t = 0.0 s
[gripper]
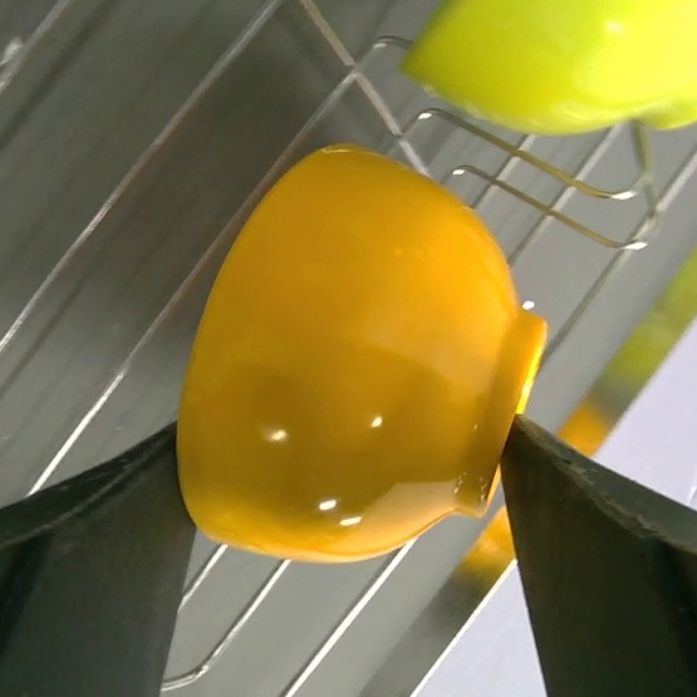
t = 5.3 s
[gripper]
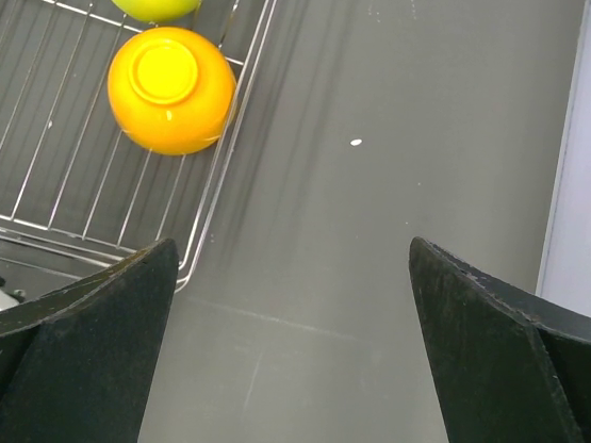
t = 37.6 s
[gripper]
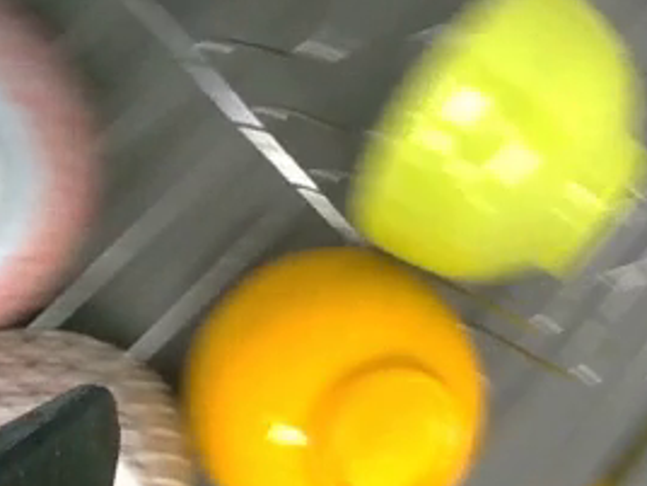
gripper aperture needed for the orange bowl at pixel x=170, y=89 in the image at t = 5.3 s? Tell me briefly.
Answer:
Looks like 3.8 inches.
